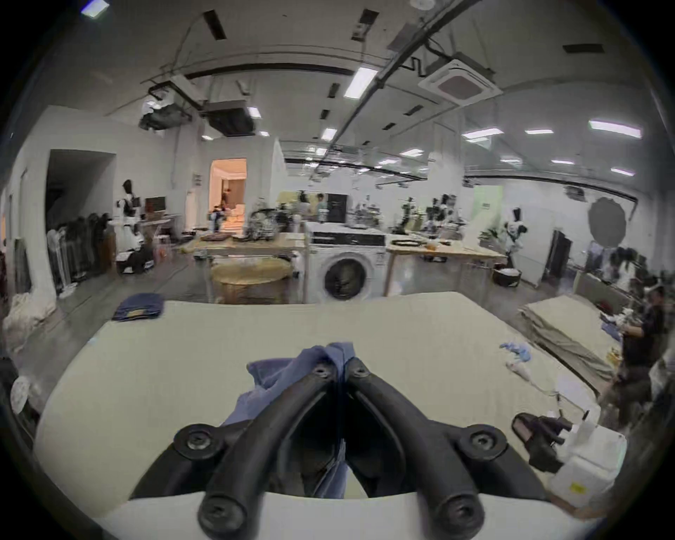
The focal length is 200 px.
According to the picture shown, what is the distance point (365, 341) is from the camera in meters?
0.72

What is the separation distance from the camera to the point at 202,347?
56.2 centimetres

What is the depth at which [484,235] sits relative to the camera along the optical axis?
13.496ft

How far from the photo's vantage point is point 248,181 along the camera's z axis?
528.1 cm

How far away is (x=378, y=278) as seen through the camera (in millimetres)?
1601

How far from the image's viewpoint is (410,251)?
1589mm

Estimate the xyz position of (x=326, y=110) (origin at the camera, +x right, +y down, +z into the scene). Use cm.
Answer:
(-45.0, -651.2, 644.0)

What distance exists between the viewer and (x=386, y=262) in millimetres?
1660

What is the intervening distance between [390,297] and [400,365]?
1.720 ft

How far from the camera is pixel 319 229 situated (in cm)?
138.5

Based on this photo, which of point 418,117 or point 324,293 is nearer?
point 324,293

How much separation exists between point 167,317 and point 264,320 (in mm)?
464

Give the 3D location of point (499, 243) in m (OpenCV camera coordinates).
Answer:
(3.384, -0.560, 3.283)

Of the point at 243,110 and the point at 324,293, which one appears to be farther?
the point at 243,110

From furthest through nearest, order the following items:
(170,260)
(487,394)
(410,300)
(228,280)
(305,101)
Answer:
(305,101) > (170,260) > (228,280) > (410,300) > (487,394)

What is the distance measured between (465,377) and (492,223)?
16.394 feet

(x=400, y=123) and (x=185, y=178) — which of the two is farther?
(x=400, y=123)

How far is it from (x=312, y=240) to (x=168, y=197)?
5640 mm

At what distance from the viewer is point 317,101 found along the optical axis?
5801 millimetres

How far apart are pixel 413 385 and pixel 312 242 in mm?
1092

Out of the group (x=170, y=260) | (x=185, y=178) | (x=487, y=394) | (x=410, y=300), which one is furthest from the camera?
(x=185, y=178)

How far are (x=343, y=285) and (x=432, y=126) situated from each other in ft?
23.77

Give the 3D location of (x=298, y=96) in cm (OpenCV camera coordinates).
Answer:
(-141.6, -629.3, 535.7)
